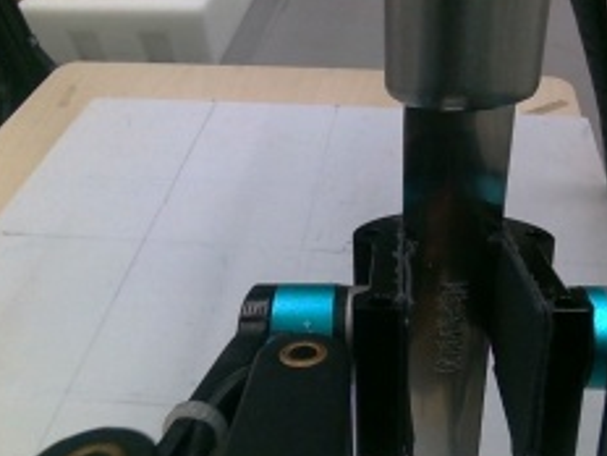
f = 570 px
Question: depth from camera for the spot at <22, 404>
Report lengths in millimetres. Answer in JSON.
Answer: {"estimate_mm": 370}

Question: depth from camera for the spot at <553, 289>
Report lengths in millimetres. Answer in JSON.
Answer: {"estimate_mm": 76}

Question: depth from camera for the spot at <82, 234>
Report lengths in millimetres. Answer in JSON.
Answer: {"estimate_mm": 474}

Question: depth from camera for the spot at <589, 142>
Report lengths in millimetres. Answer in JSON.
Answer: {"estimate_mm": 494}

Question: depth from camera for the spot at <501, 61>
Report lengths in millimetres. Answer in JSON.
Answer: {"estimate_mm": 82}

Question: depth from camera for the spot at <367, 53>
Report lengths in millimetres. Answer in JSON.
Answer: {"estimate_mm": 1917}

